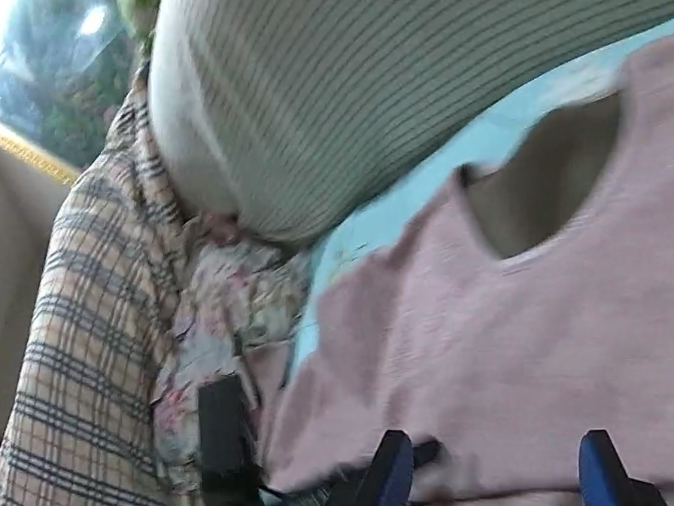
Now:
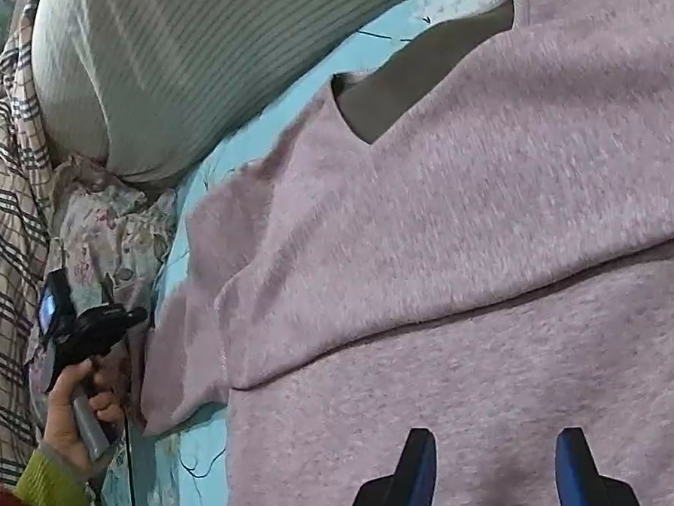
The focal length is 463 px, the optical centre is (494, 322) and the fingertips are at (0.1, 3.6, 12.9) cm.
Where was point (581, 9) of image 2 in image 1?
out of view
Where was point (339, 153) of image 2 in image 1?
[464, 253]
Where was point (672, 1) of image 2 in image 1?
out of view
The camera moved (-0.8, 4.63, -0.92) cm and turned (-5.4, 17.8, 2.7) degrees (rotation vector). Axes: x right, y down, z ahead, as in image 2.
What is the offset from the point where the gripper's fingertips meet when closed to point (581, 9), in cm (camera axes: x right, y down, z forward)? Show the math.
Match in image 1: out of view, so can't triangulate
Depth ~ 22.4 cm
Right of the camera ~ 5.2 cm
Down from the camera ~ -18.5 cm
From the fingertips = (right, down, depth) - fingertips = (5.2, -18.5, 22.4) - (0.1, 3.6, 12.9) = (5.1, -22.1, 9.5) cm
If I closed now, would that point be between the fingertips? no
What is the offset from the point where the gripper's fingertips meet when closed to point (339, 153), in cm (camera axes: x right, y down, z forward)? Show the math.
Match in image 1: (464, 253)
Lens distortion: too large to triangulate
Depth ~ 30.3 cm
Right of the camera ~ -11.1 cm
Down from the camera ~ -12.1 cm
From the fingertips = (right, down, depth) - fingertips = (-11.1, -12.1, 30.3) - (0.1, 3.6, 12.9) = (-11.2, -15.7, 17.4) cm
If I closed now, would that point be between the fingertips? no
